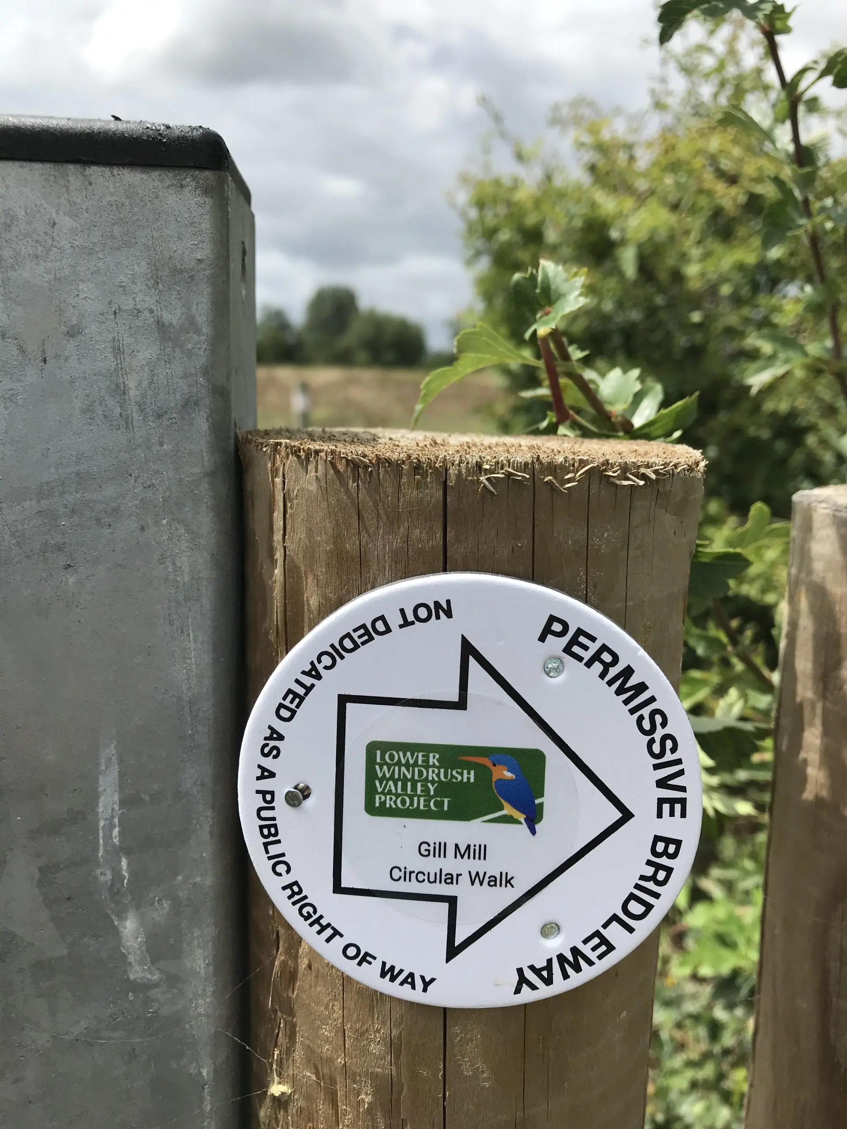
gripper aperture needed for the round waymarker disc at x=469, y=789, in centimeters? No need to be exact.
10 centimeters
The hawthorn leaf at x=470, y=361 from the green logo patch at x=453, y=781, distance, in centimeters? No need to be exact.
13 centimeters
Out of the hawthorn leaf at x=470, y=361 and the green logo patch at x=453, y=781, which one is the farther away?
the hawthorn leaf
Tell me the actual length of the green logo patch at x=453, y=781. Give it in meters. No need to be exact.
0.04 meters
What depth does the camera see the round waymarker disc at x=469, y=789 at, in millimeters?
220 millimeters
